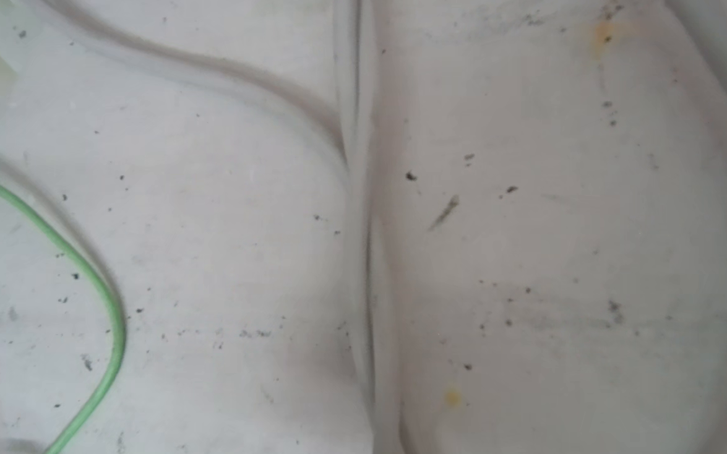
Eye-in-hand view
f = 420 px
Is the point at column 315, row 370 nearer than 7 inches to the camera or not? Yep.
Is the point at column 365, row 124 nearer than 4 inches to the camera or not? Nope.
Is the point at column 207, row 79 nearer than 3 inches to the camera or not? Nope.
